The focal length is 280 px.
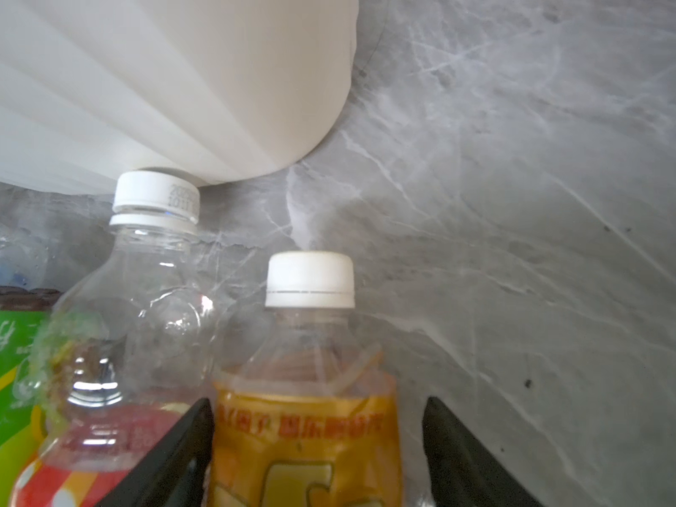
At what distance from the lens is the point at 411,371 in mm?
120

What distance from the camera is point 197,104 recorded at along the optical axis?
7.5 centimetres

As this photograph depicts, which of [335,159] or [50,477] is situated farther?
[335,159]

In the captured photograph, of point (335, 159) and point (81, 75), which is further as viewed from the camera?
point (335, 159)

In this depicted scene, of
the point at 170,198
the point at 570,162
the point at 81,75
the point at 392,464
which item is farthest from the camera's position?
the point at 570,162

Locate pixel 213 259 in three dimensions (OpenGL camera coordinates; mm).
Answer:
(-62, -3, -136)

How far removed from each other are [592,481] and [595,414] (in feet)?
0.07

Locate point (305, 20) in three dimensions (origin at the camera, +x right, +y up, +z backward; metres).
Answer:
(-0.009, 0.060, -0.077)

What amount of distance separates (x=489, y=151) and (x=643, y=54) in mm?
68

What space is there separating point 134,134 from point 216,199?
0.195 feet

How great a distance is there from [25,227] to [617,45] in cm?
30.8

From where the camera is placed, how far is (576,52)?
0.13 m

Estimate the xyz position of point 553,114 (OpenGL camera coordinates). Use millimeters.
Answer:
(89, 54, -127)

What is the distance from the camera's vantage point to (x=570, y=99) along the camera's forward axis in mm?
127

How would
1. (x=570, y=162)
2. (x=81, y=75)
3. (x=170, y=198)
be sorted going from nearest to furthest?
(x=81, y=75)
(x=170, y=198)
(x=570, y=162)

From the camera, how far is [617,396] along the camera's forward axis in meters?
0.11

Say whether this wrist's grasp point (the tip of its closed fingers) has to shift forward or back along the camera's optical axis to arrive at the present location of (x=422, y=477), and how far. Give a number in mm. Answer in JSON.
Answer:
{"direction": "forward", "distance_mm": 19}

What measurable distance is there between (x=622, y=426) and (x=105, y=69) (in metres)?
0.18

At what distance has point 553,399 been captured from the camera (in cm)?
11.3

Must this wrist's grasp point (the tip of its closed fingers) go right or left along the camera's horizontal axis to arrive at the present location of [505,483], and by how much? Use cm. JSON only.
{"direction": "right", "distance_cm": 4.3}

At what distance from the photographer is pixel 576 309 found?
117mm

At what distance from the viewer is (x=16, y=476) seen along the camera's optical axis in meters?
0.09

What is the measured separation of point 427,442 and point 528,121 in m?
0.12

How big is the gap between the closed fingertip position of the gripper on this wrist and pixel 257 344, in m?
0.05

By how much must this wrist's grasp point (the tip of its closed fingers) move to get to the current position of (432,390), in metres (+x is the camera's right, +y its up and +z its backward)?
(0.045, -0.001, -0.023)

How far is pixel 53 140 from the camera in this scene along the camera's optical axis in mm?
80
